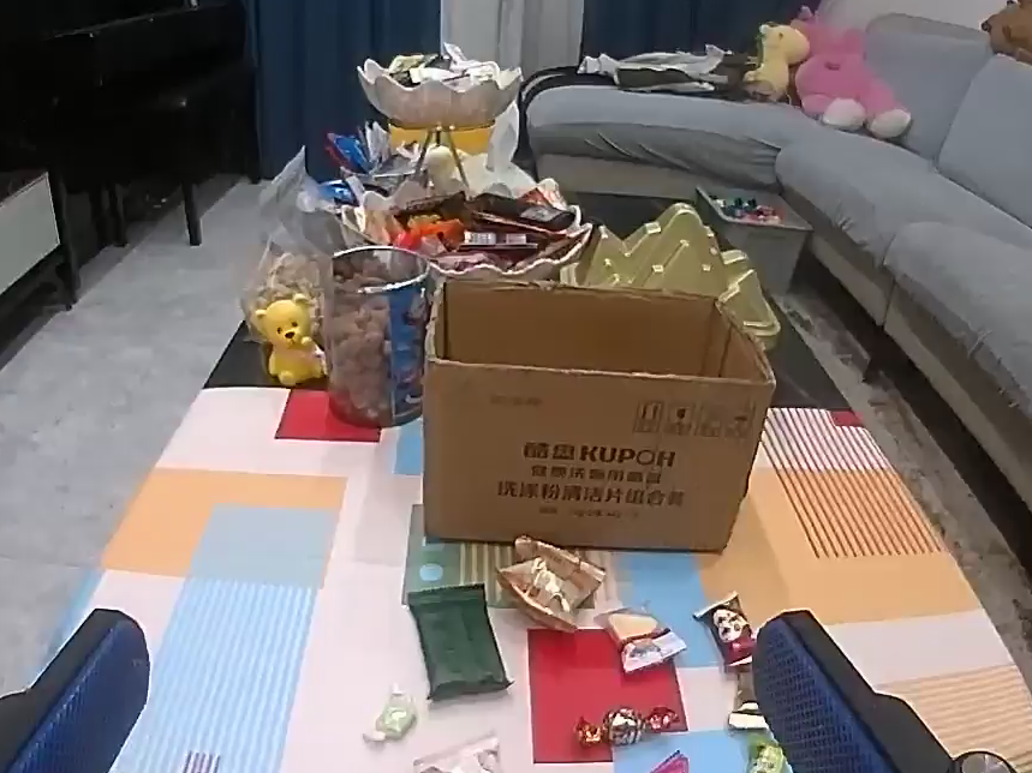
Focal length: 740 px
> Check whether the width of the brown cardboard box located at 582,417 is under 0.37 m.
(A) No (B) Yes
B
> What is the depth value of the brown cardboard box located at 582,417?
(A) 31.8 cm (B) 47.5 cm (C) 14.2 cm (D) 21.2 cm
B
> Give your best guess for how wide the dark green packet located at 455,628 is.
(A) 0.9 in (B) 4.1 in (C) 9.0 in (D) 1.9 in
D
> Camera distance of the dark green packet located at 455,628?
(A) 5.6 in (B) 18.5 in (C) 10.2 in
B
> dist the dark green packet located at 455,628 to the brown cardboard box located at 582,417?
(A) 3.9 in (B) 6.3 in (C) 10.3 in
B
